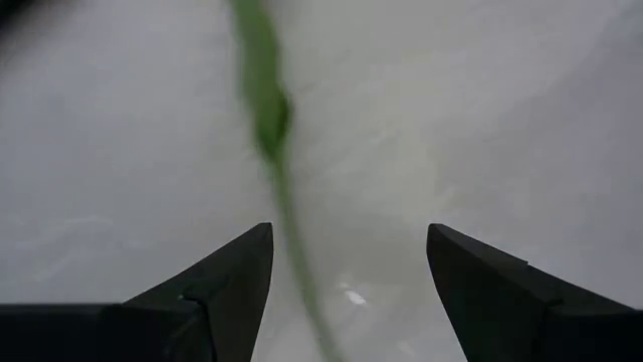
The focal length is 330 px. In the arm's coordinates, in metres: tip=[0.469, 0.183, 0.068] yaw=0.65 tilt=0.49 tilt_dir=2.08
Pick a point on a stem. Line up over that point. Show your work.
Stem: pixel (273, 151)
Spot straight below the gripper: (335, 237)
Gap right in the image ≈ -0.032 m
Gap up in the image ≈ 0.044 m
Image right, in the arm's axes = (cos(yaw), sin(yaw)) = (cos(0.65), sin(0.65)) = (0.796, 0.605)
Image up, in the arm's axes = (-sin(yaw), cos(yaw)) = (-0.605, 0.796)
Move = gap right · image right + gap up · image up = -0.032 · (0.796, 0.605) + 0.044 · (-0.605, 0.796) = (-0.052, 0.016) m
New position = tip + move = (0.469, 0.183) + (-0.052, 0.016) = (0.417, 0.199) m
Length of the move = √((-0.052)² + 0.016²) = 0.054 m
Lined up before the move (within 0.02 m)? 0.054 ≥ 0.02, so no
